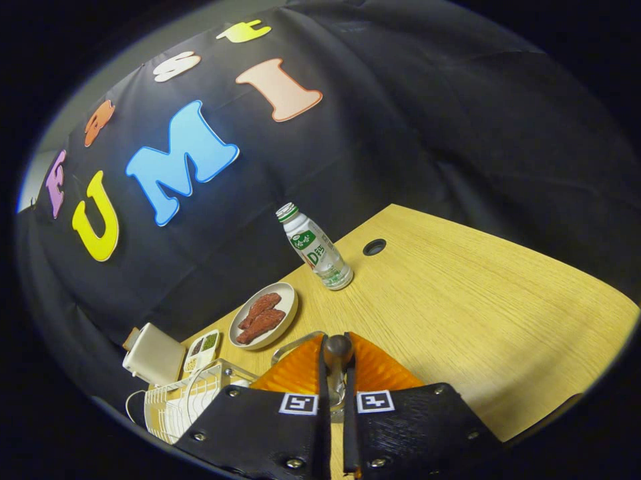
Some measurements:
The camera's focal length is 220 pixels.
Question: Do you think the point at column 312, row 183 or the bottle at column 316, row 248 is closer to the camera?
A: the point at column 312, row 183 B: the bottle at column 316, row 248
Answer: B

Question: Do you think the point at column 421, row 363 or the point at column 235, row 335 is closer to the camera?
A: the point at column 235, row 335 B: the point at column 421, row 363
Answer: B

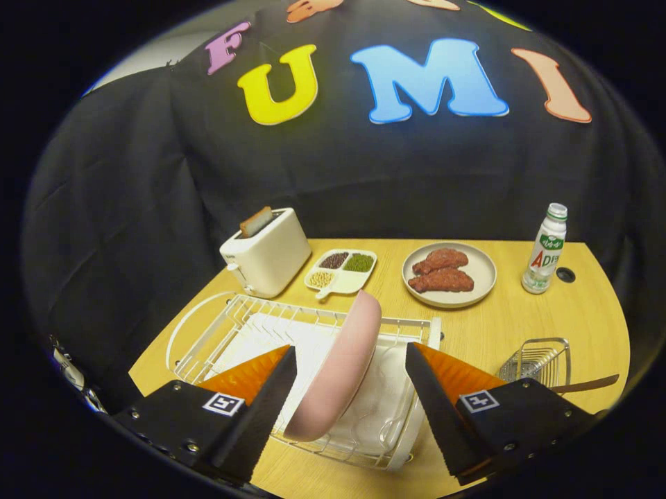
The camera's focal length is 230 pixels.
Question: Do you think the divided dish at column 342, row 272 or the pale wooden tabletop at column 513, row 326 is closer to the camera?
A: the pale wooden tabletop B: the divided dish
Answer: A

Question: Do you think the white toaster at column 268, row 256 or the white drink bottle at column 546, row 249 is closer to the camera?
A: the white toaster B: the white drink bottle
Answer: B

